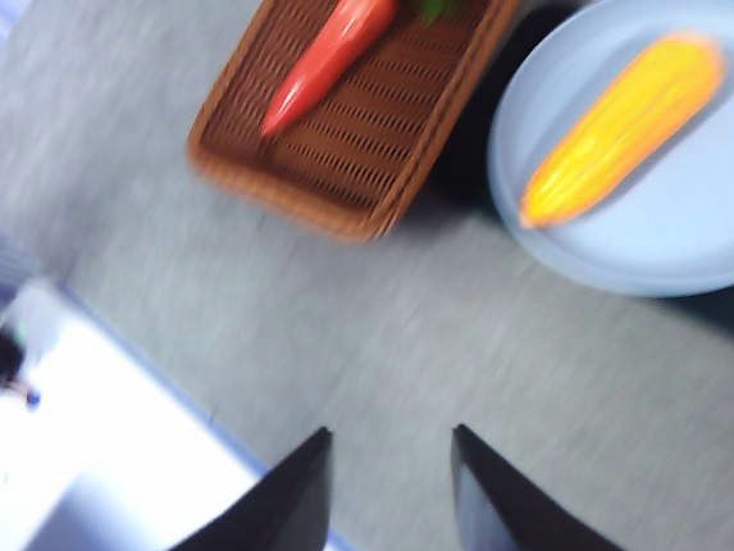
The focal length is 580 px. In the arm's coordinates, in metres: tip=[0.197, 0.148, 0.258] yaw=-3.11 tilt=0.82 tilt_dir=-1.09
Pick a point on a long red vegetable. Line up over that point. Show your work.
Long red vegetable: at (322, 58)
Going straight down, the gripper lands at: (564, 491)
Error right in the image ≈ -0.133 m
Error up in the image ≈ 0.299 m
Image right, in the arm's axes = (cos(yaw), sin(yaw)) = (cos(-3.11), sin(-3.11)) = (-1.000, -0.032)
Image up, in the arm's axes = (-sin(yaw), cos(yaw)) = (0.032, -1.000)
Move = error right * image right + error up * image up = -0.133 * (-1.000, -0.032) + 0.299 * (0.032, -1.000) = (0.143, -0.295) m
Target = tip + move = (0.197, 0.148) + (0.143, -0.295) = (0.340, -0.147) m
Length of the move = sqrt(0.143^2 + (-0.295)^2) = 0.328 m
Lined up before the move (within 0.02 m)? 0.328 >= 0.02, so no
